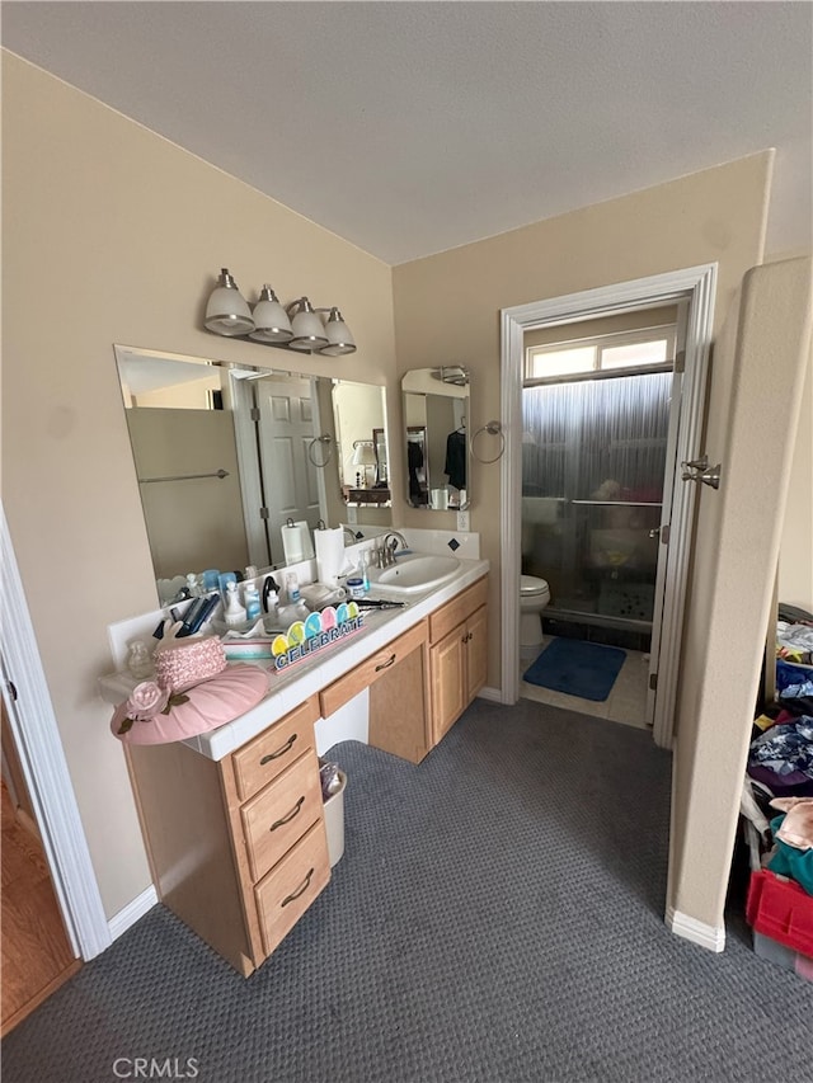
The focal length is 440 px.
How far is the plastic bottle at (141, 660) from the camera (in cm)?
130.4
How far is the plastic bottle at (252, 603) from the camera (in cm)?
163.4
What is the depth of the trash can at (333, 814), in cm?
158.7
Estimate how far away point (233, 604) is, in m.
1.582
